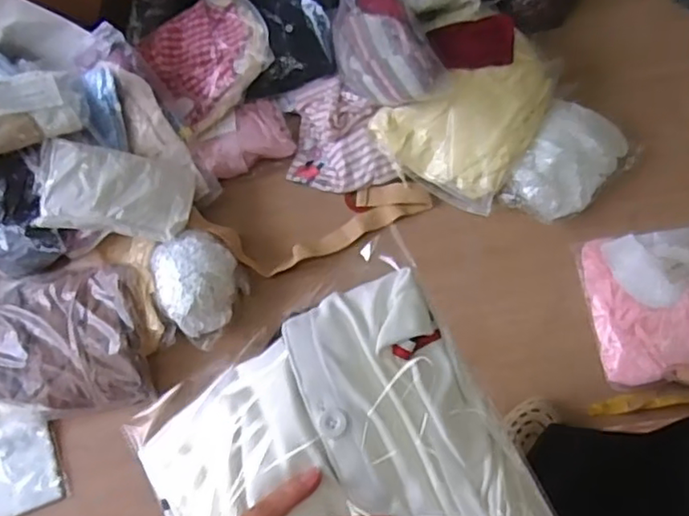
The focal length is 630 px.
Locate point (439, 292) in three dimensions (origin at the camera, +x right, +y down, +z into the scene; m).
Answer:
(0.162, 0.059, 1.066)

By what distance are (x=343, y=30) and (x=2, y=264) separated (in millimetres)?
671

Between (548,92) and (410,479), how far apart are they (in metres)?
0.85

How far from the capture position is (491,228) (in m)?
1.05

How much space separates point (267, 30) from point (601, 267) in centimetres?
67.9

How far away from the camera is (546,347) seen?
100.5 centimetres

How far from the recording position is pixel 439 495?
1.234ft

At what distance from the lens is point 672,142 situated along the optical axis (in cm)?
110.5

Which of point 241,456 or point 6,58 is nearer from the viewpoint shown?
point 241,456

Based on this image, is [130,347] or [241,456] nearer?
[241,456]

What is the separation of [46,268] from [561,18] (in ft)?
3.27

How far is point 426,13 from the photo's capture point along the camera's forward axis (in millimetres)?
1071

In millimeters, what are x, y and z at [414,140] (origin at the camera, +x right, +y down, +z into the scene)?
(119, -199, 1062)

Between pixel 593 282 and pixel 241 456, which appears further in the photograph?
pixel 593 282

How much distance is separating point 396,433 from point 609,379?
2.281ft

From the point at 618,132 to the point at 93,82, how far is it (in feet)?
2.92

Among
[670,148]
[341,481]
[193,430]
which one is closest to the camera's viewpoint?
[341,481]

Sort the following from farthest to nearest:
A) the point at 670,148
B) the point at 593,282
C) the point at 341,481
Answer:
the point at 670,148 > the point at 593,282 > the point at 341,481

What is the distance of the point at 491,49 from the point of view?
1.02 m

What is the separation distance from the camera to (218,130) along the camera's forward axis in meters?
1.10

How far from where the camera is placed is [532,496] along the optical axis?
1.250ft

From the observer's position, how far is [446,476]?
376mm

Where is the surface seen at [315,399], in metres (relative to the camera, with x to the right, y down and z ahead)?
(-0.017, 0.086, 0.389)
